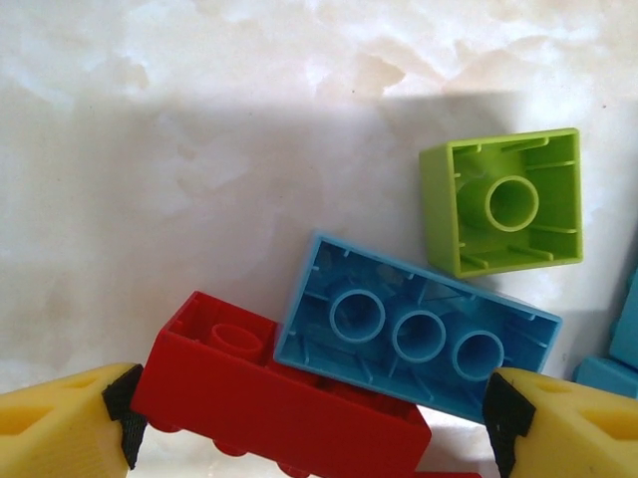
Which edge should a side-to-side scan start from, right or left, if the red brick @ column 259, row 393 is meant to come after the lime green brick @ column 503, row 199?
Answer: Right.
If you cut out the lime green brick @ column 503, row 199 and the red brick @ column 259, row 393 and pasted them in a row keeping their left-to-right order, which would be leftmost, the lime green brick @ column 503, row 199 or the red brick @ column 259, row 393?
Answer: The red brick.
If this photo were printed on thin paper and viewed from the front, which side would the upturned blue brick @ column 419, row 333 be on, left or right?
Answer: Right.
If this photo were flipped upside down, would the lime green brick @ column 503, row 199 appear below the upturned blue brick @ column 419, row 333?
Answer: Yes.
